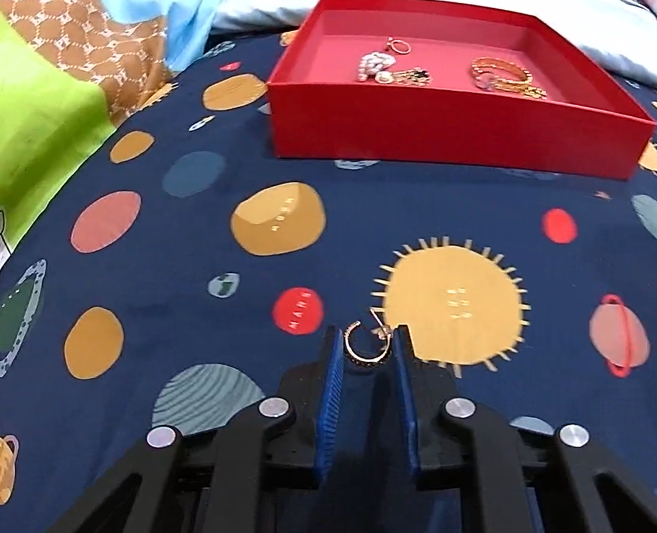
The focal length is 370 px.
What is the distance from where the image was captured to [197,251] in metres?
0.173

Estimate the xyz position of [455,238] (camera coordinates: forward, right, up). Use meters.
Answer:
(0.171, 0.060, 0.013)

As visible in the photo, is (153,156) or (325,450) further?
(153,156)

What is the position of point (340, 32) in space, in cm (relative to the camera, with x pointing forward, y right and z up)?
(34.3, 0.8, 24.9)

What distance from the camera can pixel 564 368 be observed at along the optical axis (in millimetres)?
127

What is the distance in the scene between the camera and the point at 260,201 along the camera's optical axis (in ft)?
0.625

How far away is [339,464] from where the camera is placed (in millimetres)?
114

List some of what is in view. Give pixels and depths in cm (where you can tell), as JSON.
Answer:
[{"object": "gold hoop earring", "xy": [364, 346]}, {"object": "small gold ring", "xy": [398, 45]}, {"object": "navy planet-print sheet", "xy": [184, 270], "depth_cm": 16.6}]

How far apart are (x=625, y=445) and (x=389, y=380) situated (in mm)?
104

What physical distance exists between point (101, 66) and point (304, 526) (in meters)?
0.359

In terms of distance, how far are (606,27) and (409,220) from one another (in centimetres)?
57.9

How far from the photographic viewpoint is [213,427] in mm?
123

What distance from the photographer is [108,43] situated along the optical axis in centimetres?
27.6

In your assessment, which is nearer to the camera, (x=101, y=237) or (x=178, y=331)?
(x=178, y=331)

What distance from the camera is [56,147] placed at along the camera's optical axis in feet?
0.699

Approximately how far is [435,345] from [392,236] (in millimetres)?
58

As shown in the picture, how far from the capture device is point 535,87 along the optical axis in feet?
0.864

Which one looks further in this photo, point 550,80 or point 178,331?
point 550,80
